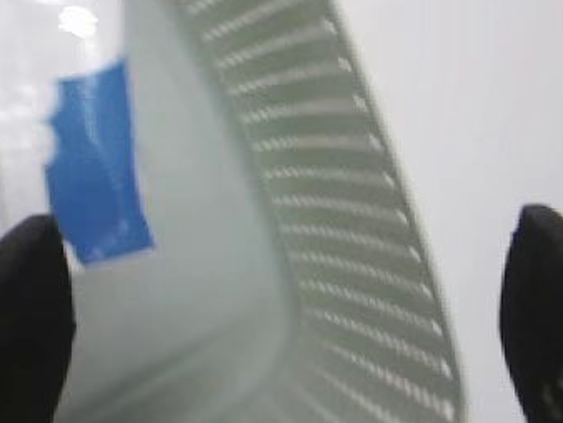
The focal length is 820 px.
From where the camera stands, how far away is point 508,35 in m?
0.307

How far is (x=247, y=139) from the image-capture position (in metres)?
0.280

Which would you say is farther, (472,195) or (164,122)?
(472,195)

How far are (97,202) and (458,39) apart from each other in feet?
0.565

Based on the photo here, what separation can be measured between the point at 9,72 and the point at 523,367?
0.119 metres

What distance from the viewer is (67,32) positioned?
0.580ft

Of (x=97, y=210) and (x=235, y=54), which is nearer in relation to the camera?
(x=97, y=210)

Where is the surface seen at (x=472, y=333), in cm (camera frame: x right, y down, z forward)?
(7.1, 4.5, 31.3)

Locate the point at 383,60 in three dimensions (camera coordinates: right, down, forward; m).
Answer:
(0.037, -0.055, 0.293)

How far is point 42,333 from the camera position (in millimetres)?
111

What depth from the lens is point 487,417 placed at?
0.318 m

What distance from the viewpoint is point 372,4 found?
0.289 metres

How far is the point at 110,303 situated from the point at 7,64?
0.116m

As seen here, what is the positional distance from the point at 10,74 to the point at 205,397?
14.9 cm

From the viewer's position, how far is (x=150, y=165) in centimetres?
27.0

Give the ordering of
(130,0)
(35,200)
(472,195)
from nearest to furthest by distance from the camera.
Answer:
1. (35,200)
2. (130,0)
3. (472,195)

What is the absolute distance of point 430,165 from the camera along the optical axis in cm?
30.3

